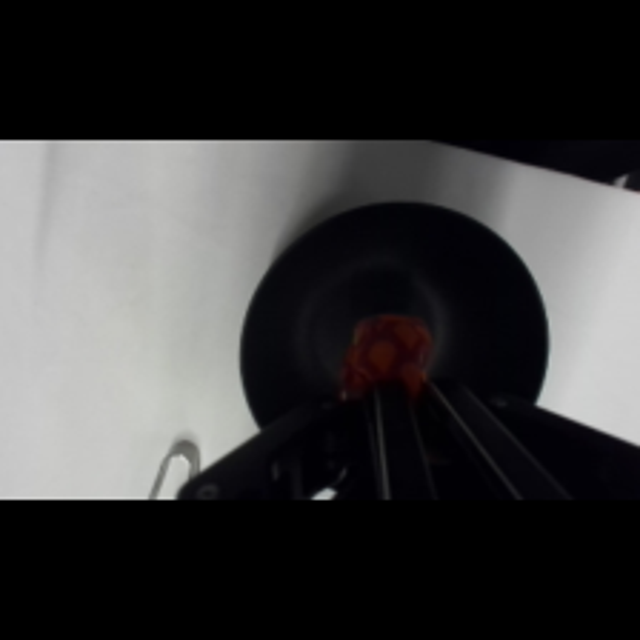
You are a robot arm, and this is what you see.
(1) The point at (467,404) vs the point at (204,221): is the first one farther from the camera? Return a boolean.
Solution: False
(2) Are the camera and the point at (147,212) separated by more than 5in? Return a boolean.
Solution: True
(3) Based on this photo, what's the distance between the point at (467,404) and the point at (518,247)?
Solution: About 8in.
